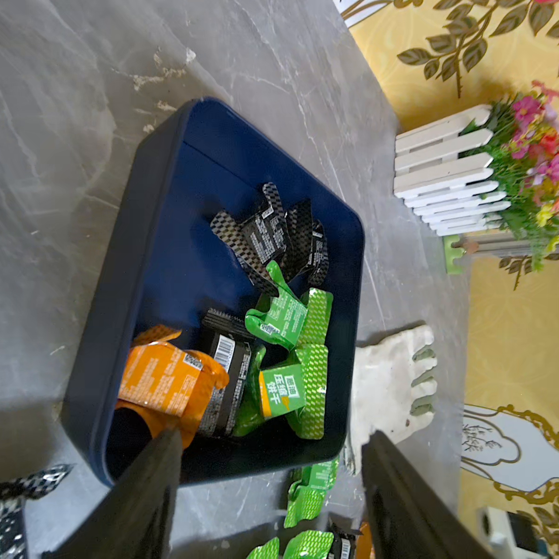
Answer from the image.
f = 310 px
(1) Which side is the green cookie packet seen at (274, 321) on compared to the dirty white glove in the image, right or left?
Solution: Left.
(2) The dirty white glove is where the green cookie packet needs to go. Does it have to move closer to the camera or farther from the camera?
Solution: Farther.
